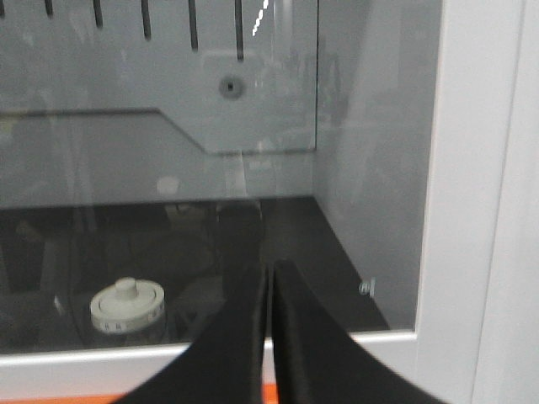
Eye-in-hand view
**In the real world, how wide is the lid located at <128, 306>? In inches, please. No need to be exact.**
3 inches or so.

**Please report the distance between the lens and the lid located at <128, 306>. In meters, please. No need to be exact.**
The lid located at <128, 306> sits about 0.45 meters away.

